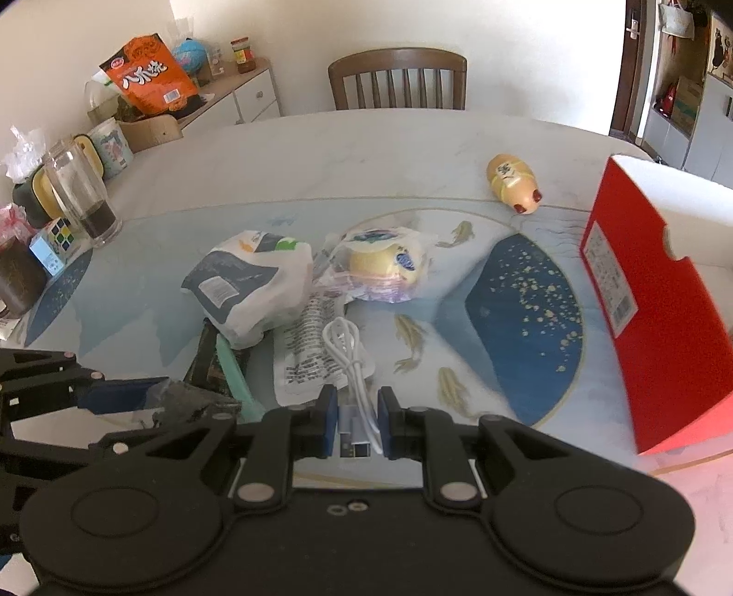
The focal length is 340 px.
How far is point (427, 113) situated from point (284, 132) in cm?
25.2

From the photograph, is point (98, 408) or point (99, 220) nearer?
point (98, 408)

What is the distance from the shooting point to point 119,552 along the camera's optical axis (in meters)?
0.029

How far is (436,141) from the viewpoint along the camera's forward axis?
460 mm

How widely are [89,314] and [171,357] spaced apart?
0.564 feet

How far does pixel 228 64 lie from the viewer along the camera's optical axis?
39.03 inches

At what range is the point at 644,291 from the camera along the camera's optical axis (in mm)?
186

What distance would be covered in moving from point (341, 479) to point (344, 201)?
0.289 meters

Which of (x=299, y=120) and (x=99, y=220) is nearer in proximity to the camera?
(x=99, y=220)

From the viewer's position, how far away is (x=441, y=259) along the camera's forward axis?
0.304 m

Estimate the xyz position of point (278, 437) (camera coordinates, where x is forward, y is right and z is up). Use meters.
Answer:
(0.077, -0.021, -0.034)

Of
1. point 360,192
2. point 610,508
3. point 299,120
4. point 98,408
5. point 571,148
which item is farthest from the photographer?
point 299,120

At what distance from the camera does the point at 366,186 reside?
15.54 inches

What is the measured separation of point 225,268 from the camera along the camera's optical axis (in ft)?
0.830

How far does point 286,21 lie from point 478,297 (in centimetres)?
120.7

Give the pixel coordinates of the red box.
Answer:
(653, 321)

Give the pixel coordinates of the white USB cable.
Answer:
(349, 362)

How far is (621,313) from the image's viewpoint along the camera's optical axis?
217 mm

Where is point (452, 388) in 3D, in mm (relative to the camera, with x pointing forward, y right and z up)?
(224, 59, -61)
